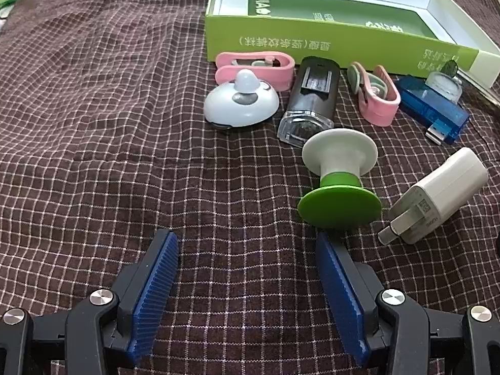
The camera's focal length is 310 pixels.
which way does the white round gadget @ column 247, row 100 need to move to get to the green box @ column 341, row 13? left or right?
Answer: Right
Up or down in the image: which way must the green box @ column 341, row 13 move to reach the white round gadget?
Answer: Down
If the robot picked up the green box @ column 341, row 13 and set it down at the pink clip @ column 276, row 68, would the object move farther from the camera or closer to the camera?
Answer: Closer
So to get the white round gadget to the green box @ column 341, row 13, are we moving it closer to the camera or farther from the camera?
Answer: Farther
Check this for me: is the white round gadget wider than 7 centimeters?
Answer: No
